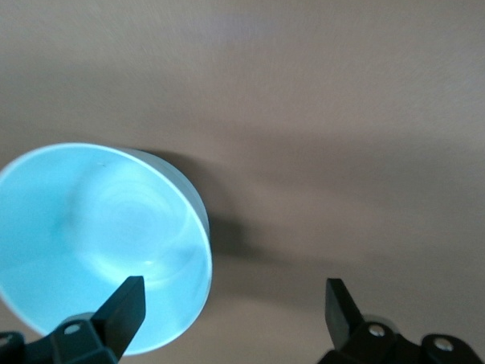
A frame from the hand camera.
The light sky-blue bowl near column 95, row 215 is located 10.2 centimetres from the end effector's fingertips.
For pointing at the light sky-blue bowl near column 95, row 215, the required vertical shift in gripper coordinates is up.
